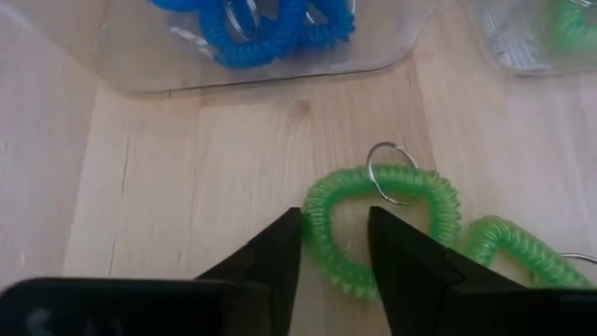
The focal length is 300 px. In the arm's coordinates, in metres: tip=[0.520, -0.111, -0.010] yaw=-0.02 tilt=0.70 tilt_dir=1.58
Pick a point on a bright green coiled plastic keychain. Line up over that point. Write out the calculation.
Bright green coiled plastic keychain: at (393, 177)
Where the gripper would land: (329, 223)
Offset right in the picture ≈ 0.020 m
Offset up in the picture ≈ 0.011 m
Picture right, in the arm's axes = (cos(yaw), sin(yaw)) = (cos(-0.02), sin(-0.02)) = (1.000, -0.020)
Picture up, in the arm's axes = (-sin(yaw), cos(yaw)) = (0.020, 1.000)
Move = offset right · picture right + offset up · picture up = 0.020 · (1.000, -0.020) + 0.011 · (0.020, 1.000) = (0.020, 0.011) m
Goal = tip + move = (0.520, -0.111) + (0.020, 0.011) = (0.540, -0.100) m
Length of the move = √(0.020² + 0.011²) = 0.023 m
Already lined up (within 0.02 m)? 0.023 ≥ 0.02, so no
